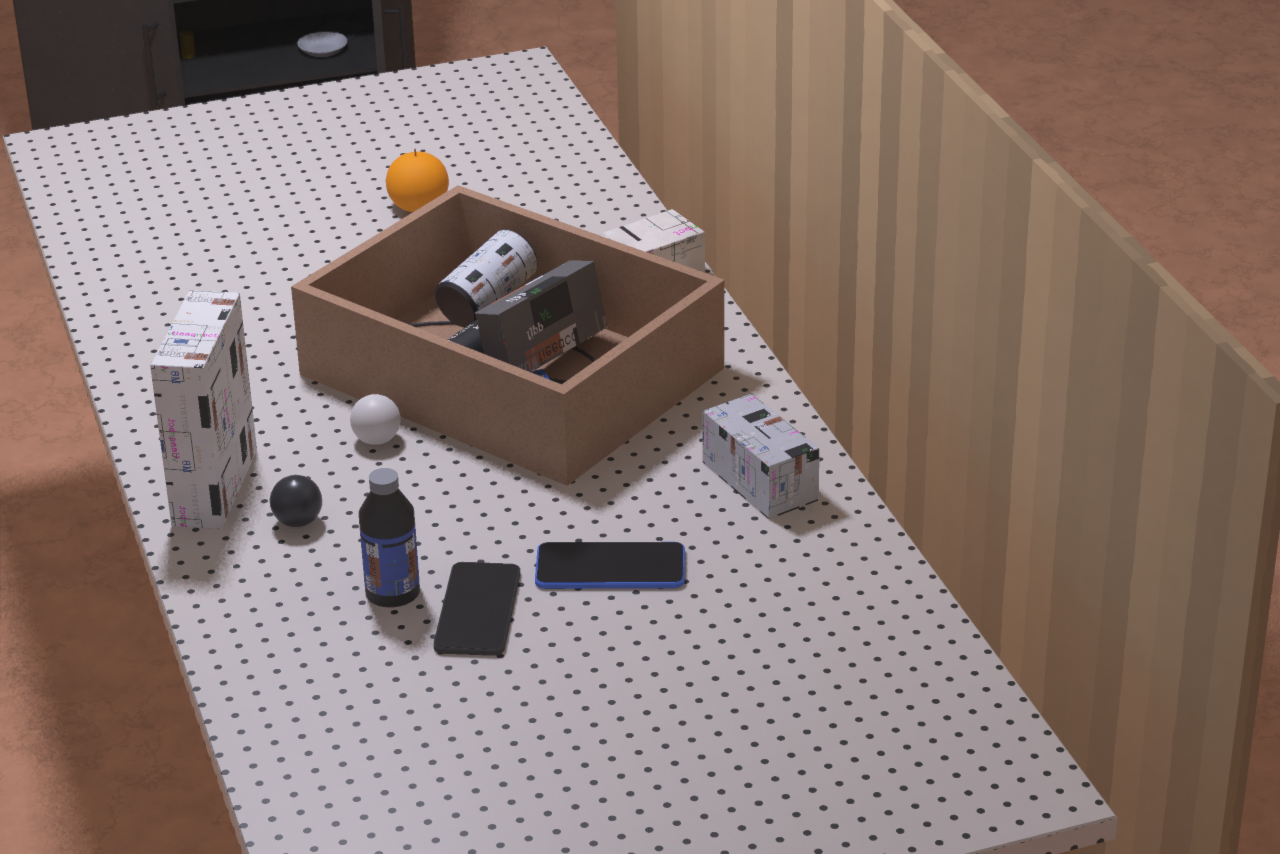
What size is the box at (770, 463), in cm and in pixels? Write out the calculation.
Physical size: about 15.7 cm
Endpoints: (707, 409), (814, 501)
Size in pixels = sqrt((814 - 707)^2 + (501 - 409)^2) = 141 px
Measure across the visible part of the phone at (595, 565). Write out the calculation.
Physical size: about 15.6 cm
Endpoints: (536, 565), (684, 565)
Size in pixels = 684 - 536 = 148 px
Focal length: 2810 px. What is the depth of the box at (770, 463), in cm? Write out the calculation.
Distance from the camera = focal length * physical size / size in pixels = 2810 * 15.7 / 141 = 312.9 cm
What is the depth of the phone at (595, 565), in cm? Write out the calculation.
Distance from the camera = focal length * physical size / size in pixels = 2810 * 15.6 / 148 = 296.2 cm
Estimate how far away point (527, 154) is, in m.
3.76
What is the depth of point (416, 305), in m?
3.43
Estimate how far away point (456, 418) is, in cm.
316.7
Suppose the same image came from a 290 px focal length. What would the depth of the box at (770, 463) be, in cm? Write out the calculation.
Distance from the camera = focal length * physical size / size in pixels = 290 * 15.7 / 141 = 32.3 cm
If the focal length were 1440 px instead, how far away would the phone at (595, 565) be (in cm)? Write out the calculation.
Distance from the camera = focal length * physical size / size in pixels = 1440 * 15.6 / 148 = 151.8 cm
